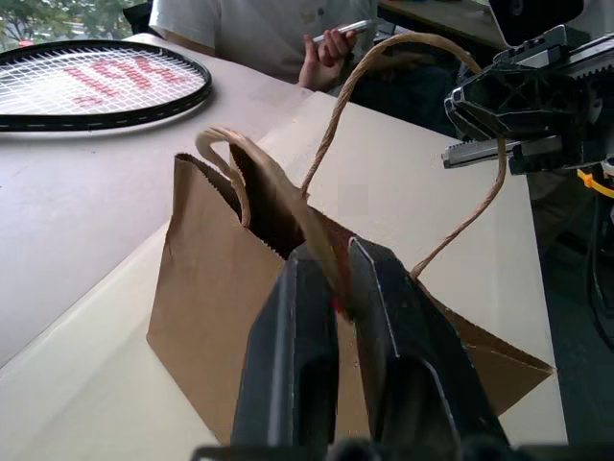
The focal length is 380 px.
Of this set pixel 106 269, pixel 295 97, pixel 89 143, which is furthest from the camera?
pixel 295 97

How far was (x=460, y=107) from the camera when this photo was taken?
131 mm

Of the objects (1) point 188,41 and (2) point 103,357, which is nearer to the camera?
(2) point 103,357

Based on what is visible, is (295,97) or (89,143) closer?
(89,143)

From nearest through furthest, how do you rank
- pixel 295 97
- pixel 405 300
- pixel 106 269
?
pixel 405 300
pixel 106 269
pixel 295 97

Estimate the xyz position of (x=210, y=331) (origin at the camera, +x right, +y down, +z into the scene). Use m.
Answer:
(-0.050, 0.053, 0.199)

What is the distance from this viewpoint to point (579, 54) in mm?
142

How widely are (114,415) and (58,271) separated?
127mm

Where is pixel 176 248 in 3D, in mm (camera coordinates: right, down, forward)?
(-70, 9, 203)

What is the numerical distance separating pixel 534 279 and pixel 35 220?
0.474m

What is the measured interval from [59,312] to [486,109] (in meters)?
0.292

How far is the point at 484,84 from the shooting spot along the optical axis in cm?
13.0

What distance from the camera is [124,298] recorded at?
28.8 centimetres

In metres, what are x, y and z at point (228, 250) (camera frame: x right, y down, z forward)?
(-0.033, 0.008, 0.164)

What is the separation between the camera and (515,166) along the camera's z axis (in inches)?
6.48

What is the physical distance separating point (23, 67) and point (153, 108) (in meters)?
0.178

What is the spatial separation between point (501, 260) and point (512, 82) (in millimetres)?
315

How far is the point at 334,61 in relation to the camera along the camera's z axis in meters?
0.781

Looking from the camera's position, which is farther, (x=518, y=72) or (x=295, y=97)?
(x=295, y=97)

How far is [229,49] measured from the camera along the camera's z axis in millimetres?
793

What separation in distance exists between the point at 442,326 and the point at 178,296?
17.9 centimetres

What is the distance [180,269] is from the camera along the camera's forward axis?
0.205m

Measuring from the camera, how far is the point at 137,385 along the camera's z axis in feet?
0.797
